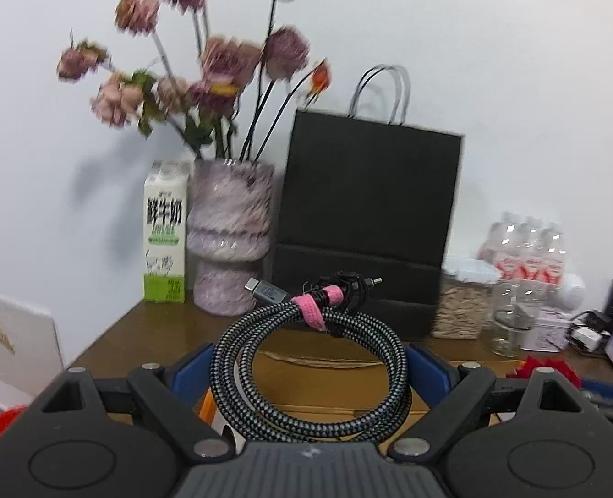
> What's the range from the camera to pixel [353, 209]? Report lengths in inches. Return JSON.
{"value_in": 19.2}
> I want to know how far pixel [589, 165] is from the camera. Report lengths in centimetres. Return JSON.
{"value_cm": 54.0}
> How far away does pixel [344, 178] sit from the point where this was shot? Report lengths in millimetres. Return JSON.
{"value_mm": 481}
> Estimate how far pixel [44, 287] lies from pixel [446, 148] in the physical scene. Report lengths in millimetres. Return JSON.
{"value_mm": 922}
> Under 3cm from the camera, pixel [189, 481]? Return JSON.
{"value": false}
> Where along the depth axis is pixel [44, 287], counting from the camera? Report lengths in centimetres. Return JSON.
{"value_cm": 67.1}
